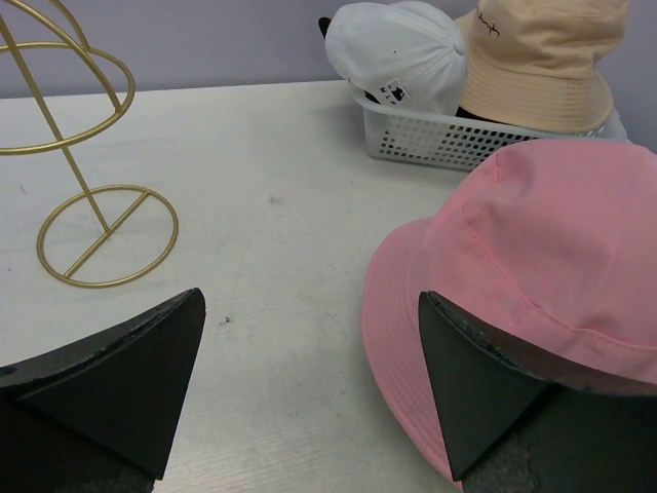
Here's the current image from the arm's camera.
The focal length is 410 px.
**Question:** Would pushing the pink hat near (541, 245) toward the gripper mean moving it rightward in the camera's view?
**Answer:** no

**Question:** A gripper sweeps horizontally across the image from the left edge to the right edge. Which does it pass first, the pink hat near (541, 245) or the white cap near (400, 51)?
**Answer:** the white cap

**Question:** A stop to keep the white cap near (400, 51) from being shoved away by the gripper should go on which side of the white cap near (400, 51), left or right, in the camera's view?
**Answer:** right

